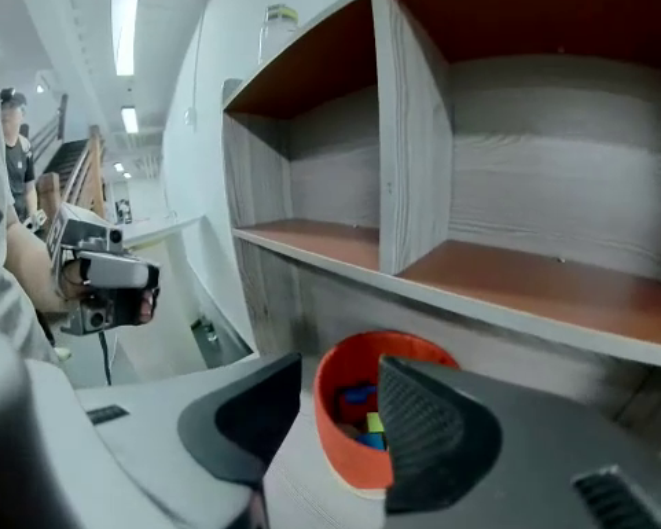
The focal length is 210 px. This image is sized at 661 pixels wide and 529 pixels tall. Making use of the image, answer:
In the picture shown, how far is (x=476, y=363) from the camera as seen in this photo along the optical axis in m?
0.229

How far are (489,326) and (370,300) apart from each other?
18.1cm

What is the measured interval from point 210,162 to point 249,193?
0.699 meters

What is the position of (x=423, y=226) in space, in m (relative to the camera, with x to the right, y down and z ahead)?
(0.076, -0.031, 0.156)

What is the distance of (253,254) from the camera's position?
0.385 metres

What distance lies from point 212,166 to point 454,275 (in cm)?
102.1

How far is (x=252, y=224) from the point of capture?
367 mm

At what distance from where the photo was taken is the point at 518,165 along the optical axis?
142mm

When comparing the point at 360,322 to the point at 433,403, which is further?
the point at 360,322

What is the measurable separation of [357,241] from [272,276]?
25.7 cm

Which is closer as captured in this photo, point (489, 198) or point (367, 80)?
point (489, 198)

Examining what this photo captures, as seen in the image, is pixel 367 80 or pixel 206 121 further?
pixel 206 121

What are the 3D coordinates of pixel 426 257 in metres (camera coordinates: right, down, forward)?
(0.082, -0.005, 0.165)

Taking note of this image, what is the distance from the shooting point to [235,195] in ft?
1.092

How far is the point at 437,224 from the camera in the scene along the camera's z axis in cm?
18.2

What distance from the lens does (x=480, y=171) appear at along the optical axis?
0.560 ft

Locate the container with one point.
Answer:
(342, 449)

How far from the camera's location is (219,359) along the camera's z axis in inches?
42.26
